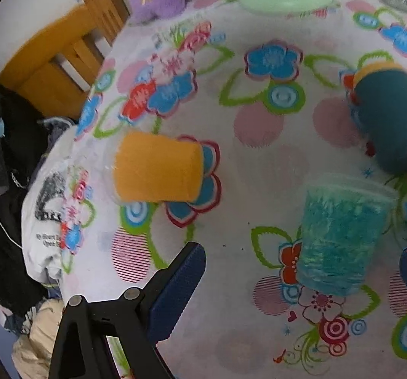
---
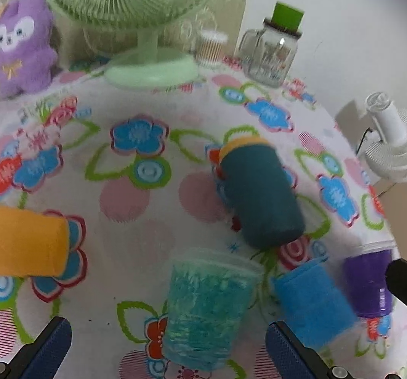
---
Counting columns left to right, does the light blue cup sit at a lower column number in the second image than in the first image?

yes

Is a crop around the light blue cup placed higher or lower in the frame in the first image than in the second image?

higher

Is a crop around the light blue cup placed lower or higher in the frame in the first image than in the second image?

higher

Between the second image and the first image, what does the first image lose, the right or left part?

right

